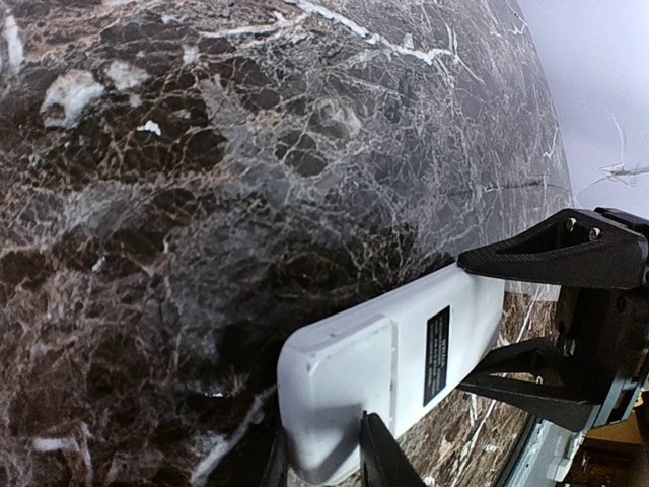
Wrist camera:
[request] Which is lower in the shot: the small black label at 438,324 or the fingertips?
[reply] In the shot, the fingertips appear lower than the small black label at 438,324.
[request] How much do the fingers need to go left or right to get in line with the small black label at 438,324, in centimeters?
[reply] Probably 4.1 cm to the right.
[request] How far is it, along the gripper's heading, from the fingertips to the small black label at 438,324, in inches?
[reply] 1.3 in ahead.
